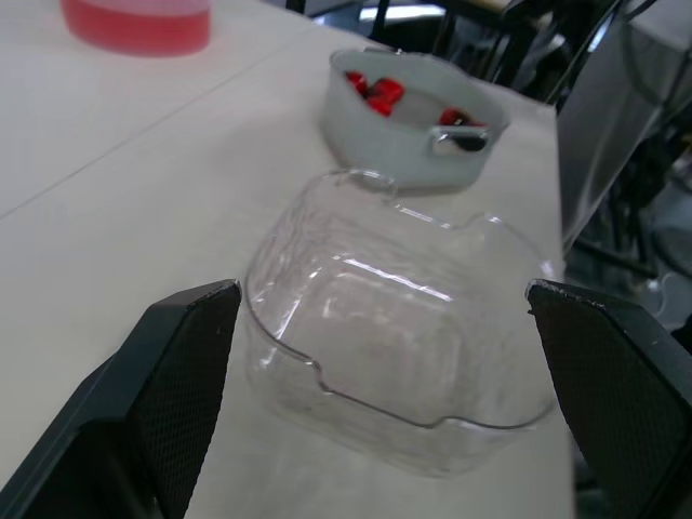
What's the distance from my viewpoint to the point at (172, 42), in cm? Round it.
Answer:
About 48 cm.
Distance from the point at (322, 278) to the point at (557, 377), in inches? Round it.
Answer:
Roughly 9 in.
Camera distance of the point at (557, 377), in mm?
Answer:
It's 90 mm away.
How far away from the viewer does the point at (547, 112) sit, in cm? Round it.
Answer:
Somewhere near 65 cm.
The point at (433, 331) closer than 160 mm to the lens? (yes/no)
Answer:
No.
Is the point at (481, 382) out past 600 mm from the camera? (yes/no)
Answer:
No.
